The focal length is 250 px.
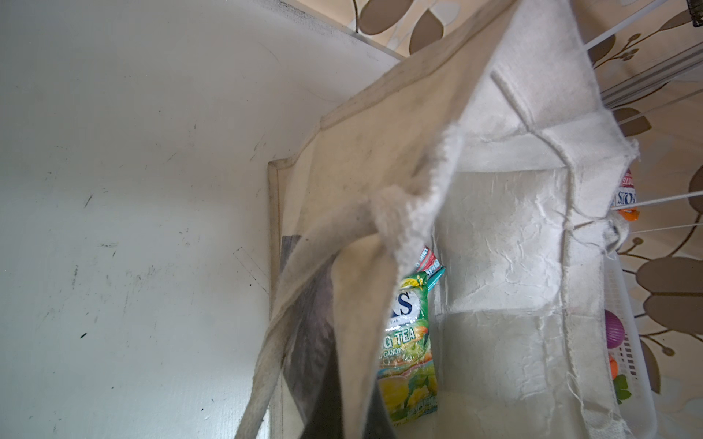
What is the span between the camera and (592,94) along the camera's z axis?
11.0 centimetres

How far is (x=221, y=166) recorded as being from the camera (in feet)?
0.997

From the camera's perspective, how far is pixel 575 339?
222 mm

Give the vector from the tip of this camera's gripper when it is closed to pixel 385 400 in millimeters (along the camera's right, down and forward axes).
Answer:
(33, 111, 140)

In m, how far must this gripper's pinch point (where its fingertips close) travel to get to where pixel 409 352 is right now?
0.181

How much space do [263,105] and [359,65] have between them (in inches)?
8.21

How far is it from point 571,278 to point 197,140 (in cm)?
41.4

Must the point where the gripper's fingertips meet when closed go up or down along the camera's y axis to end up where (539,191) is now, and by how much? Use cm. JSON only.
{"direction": "up", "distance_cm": 7.2}

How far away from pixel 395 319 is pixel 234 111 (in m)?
0.314

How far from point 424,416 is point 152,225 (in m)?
0.344

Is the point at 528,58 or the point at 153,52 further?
the point at 153,52

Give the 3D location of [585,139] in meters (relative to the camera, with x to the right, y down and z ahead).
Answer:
(0.132, -0.042, 0.137)

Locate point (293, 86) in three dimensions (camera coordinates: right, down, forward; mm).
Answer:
(-89, -191, 377)

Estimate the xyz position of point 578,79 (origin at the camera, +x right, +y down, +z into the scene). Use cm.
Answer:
(9.5, -5.5, 10.2)

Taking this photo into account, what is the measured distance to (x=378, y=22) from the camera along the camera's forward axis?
18.59 inches

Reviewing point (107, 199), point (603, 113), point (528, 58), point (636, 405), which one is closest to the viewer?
point (528, 58)

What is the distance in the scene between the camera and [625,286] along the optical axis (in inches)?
21.66

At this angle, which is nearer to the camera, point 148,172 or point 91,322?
point 91,322

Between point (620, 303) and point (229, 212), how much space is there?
2.625 feet

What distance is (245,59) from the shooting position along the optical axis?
0.349 m

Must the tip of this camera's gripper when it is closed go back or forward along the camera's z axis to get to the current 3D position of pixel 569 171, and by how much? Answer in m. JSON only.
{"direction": "forward", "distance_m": 0.074}

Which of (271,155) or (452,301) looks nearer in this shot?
(452,301)

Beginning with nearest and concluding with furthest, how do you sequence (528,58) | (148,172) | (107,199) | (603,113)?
1. (528,58)
2. (603,113)
3. (107,199)
4. (148,172)

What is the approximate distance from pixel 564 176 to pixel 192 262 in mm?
348

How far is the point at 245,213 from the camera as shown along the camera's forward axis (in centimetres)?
30.5

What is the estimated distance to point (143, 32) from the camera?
29.6 cm

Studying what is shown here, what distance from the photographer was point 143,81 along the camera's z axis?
28.4 cm
